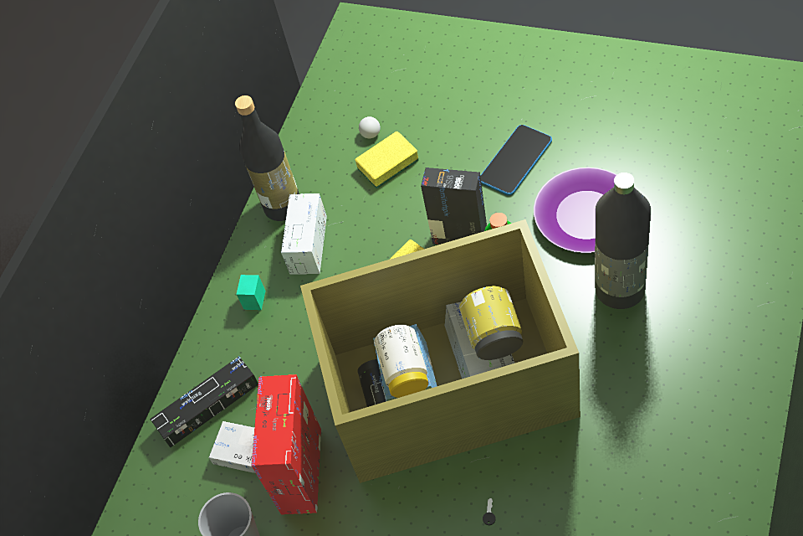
<question>Distance, the sponge located at (386,159) to the jar located at (401,360)?</question>
<answer>approx 0.6 m</answer>
<question>Estimate depth: the box located at (287,445).</question>
<answer>Around 1.7 m.</answer>
<question>What is the distance between the camera and the sponge located at (386,159)?</question>
<answer>The sponge located at (386,159) sits about 2.2 m away.</answer>
<question>Camera-to-jar located at (401,360) range?</question>
<answer>That's 1.8 m.</answer>
<question>Guess how far the surface at (603,171) is from the lens.</question>
<answer>Depth: 2.1 m.</answer>
<question>How far away from the viewer does the surface at (457,309) sit?</question>
<answer>About 2.0 m from the camera.</answer>
<question>camera to the surface at (298,157) distance pls</question>
<answer>Depth: 2.3 m.</answer>
